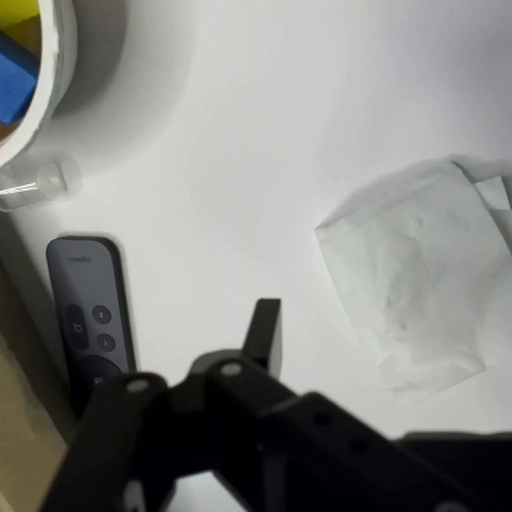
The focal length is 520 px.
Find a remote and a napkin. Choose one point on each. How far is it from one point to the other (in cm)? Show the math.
Remote: at (89, 312), depth ≈ 33.8 cm
Napkin: at (436, 276), depth ≈ 26.8 cm
Gap across the image ≈ 21.0 cm
Depth gap = 33.8 - 26.8 = 7.0 cm
Total distance = sqrt(gap across the image^2 + depth gap^2) = sqrt(21.0^2 + 7.0^2) = 22.1 cm
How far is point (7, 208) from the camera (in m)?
0.314
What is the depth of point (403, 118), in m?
0.271
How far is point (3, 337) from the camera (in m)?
0.317
